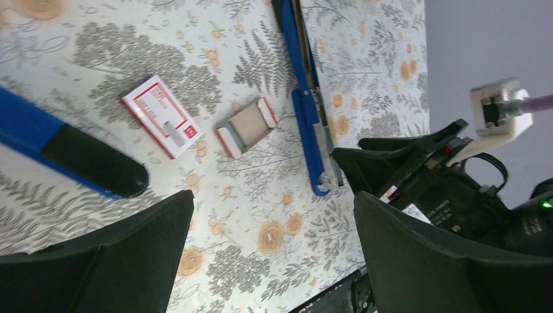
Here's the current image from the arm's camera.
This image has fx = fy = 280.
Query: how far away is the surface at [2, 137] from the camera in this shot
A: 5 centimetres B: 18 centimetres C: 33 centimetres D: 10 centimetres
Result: B: 18 centimetres
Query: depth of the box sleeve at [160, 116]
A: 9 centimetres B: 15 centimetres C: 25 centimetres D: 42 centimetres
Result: C: 25 centimetres
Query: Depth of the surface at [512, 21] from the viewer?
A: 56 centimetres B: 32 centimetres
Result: A: 56 centimetres
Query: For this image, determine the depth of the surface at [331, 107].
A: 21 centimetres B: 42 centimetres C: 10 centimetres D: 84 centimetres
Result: B: 42 centimetres
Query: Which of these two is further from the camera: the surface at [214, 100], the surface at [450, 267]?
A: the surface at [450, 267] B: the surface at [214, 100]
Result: B: the surface at [214, 100]
